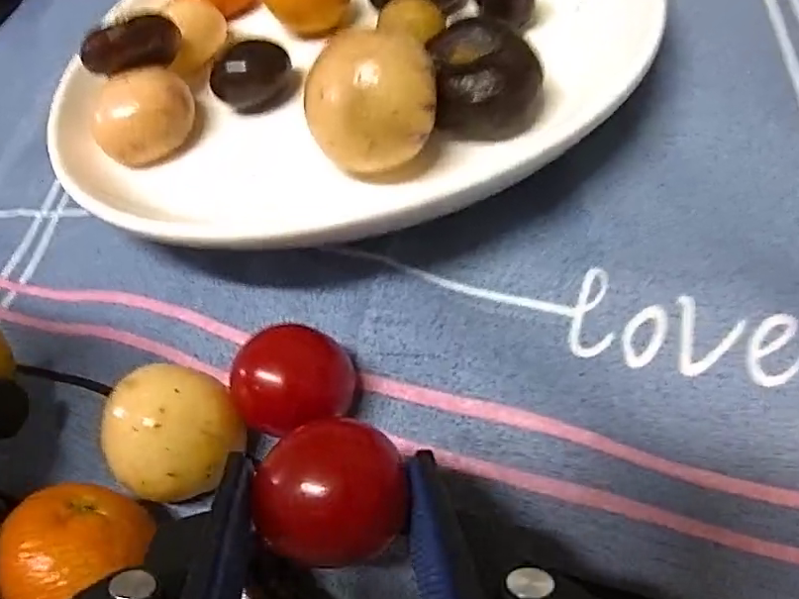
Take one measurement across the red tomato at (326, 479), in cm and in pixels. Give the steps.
Real size ~ 2.9 cm
Edge pixels: (321, 421), (335, 567)
Size in the image = sqrt((335 - 321)**2 + (567 - 421)**2) = 147 px
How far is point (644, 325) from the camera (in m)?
0.14
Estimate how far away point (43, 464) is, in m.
0.18
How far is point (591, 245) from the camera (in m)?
0.16
